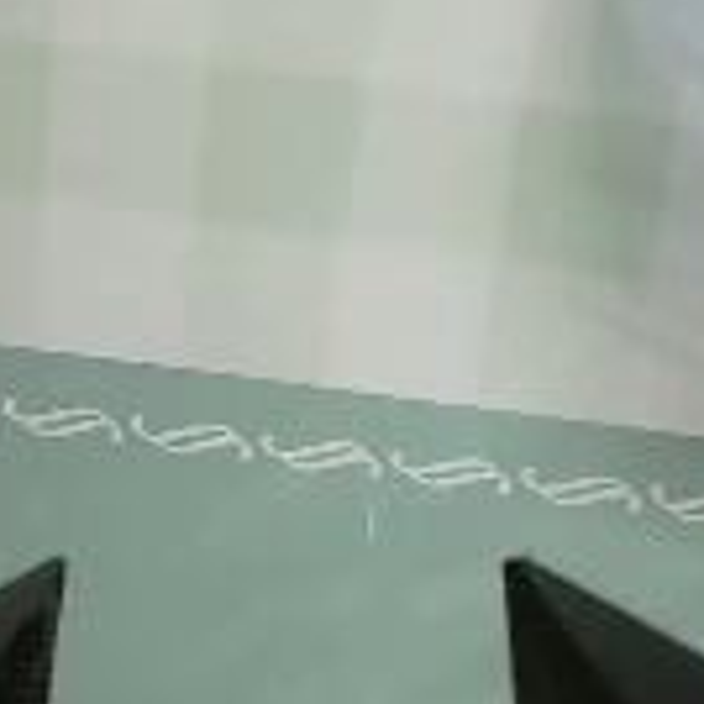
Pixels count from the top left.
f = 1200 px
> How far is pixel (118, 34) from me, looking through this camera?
roughly 30.9 cm
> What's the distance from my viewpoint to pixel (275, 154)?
roughly 31.7 cm
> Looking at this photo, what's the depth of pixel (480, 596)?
roughly 34.1 cm
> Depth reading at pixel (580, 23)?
roughly 31.2 cm
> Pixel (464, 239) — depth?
roughly 32.3 cm
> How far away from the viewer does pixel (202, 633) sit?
roughly 33.9 cm
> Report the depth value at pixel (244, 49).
roughly 31.1 cm
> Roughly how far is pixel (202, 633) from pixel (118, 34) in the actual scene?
roughly 16.6 cm
